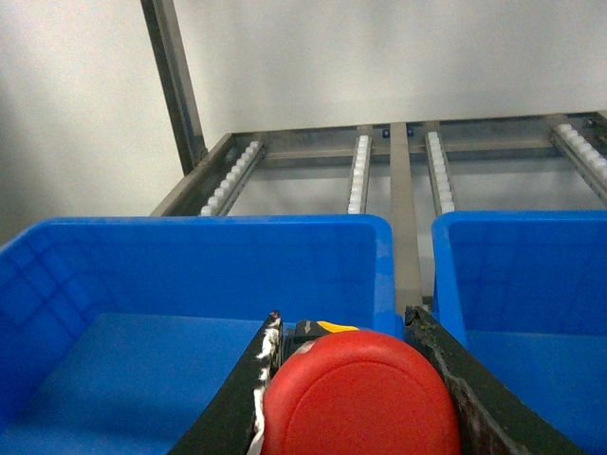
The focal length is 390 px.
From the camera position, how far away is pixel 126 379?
0.45 metres

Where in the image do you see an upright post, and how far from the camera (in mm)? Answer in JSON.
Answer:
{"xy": [175, 85], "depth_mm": 815}

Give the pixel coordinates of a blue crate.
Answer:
(191, 227)

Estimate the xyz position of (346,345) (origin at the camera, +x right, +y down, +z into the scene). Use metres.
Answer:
(0.006, 0.020, 0.070)

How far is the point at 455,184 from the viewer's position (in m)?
0.96

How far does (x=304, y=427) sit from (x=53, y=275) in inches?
20.16

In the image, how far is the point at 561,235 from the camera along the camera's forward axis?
34.3 cm

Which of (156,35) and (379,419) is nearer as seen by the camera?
(379,419)

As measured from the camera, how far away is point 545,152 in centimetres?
86.7

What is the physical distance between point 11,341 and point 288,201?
73.3 centimetres

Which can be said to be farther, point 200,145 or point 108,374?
point 200,145

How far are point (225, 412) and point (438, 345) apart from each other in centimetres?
4.3

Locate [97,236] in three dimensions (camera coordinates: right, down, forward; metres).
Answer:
(-0.250, 0.000, 0.444)

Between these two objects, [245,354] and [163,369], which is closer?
[245,354]

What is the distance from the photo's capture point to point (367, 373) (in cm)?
6.7

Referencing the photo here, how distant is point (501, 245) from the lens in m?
0.36

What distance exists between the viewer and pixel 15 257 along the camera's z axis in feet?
1.40

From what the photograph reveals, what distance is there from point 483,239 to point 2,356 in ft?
1.69

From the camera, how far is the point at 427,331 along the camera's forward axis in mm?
82

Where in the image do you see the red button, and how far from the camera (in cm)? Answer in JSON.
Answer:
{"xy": [360, 399], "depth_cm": 6.6}
